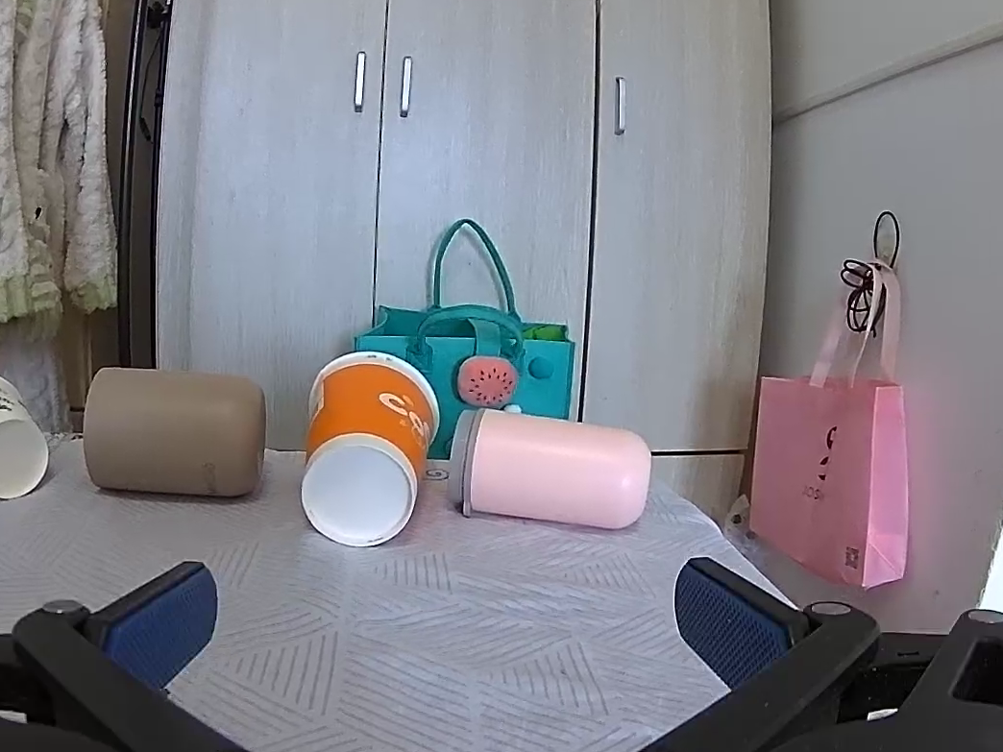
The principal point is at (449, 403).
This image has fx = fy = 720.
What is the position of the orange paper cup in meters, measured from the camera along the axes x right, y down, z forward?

-0.038, 0.021, 0.357

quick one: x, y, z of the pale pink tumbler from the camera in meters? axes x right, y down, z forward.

0.063, 0.035, 0.404

